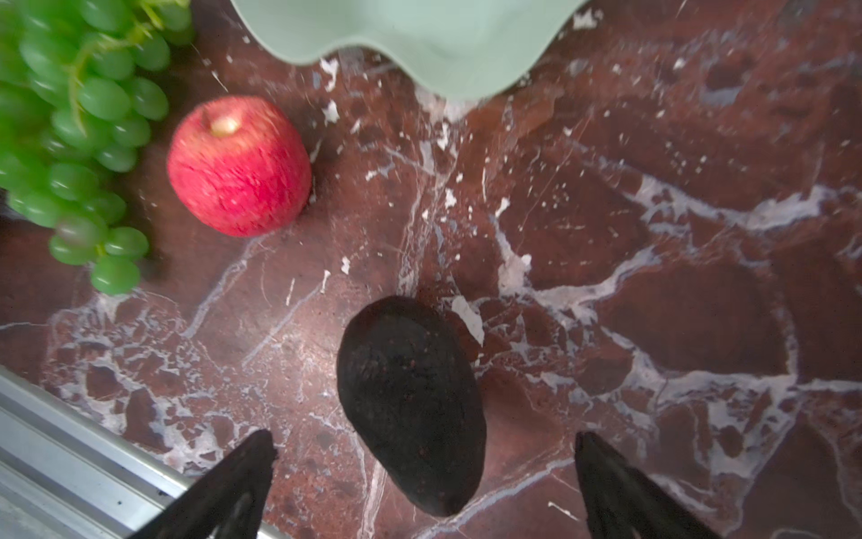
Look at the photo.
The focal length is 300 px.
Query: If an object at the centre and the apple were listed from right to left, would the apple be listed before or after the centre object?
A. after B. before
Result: A
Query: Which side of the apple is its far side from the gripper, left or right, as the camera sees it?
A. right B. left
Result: B
